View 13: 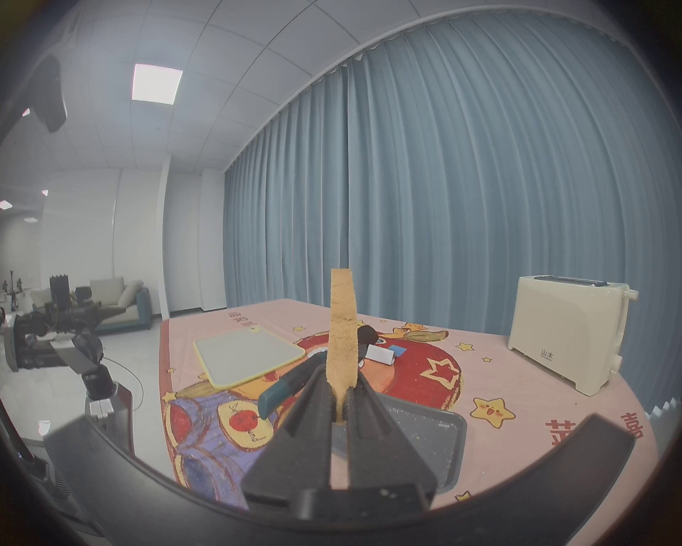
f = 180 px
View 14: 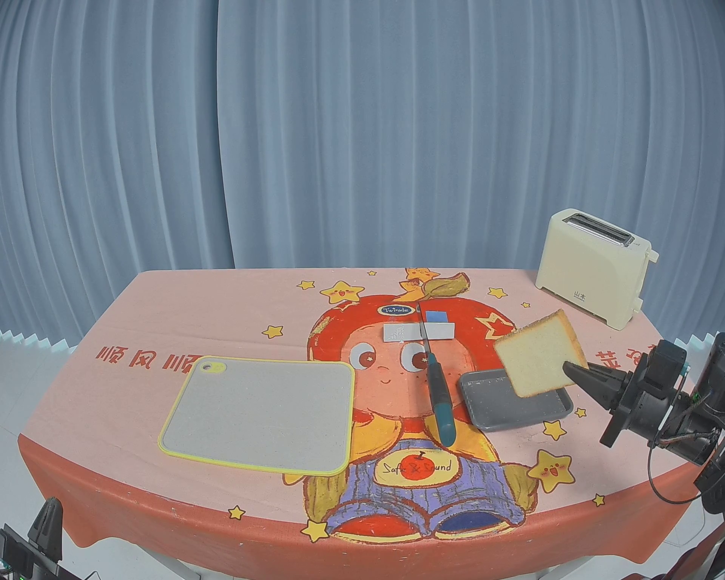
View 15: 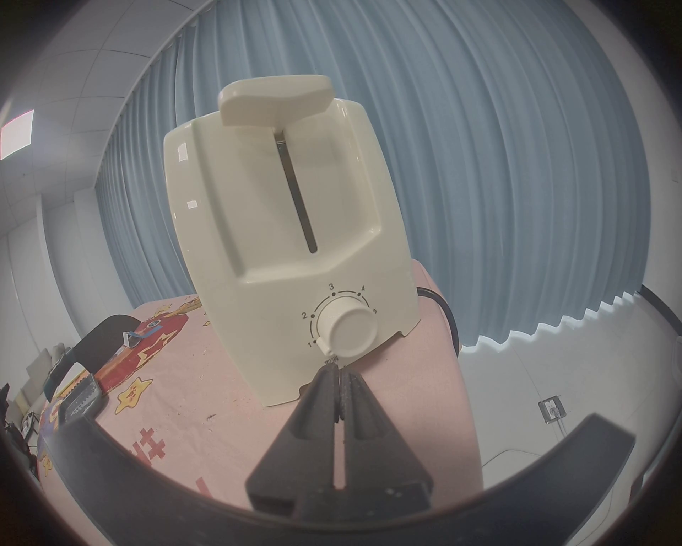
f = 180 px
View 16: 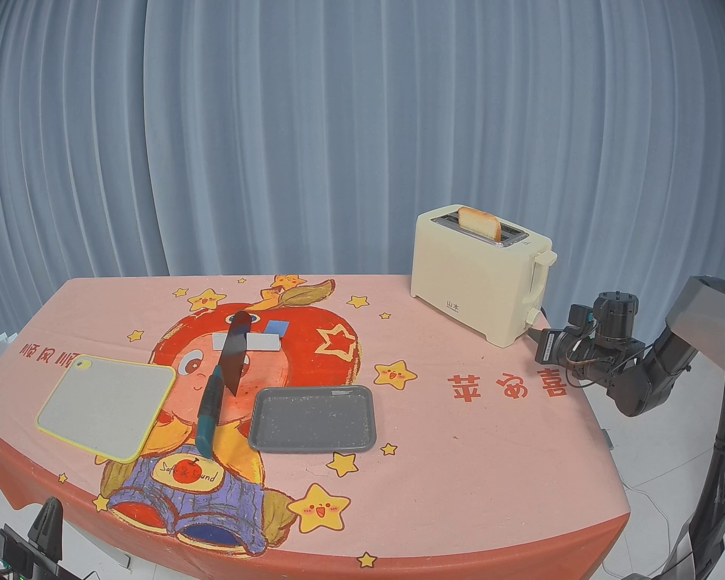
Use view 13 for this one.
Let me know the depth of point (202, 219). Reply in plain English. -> It's 2910 mm away.
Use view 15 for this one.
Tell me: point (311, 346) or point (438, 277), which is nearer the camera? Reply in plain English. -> Looks like point (311, 346).
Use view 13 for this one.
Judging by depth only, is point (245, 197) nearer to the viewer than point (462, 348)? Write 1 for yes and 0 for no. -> 0
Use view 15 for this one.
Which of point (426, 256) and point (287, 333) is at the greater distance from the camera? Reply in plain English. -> Point (426, 256) is the more distant one.
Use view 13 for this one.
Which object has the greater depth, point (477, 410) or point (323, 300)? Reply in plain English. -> Point (323, 300) is more distant.
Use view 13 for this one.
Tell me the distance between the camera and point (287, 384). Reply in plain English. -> Depth: 191 mm.
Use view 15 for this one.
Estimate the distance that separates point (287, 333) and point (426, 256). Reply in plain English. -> Around 788 mm.
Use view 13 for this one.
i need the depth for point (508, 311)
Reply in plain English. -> That's 667 mm.
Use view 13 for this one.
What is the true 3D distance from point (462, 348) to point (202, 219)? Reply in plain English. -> Best guess: 4035 mm.
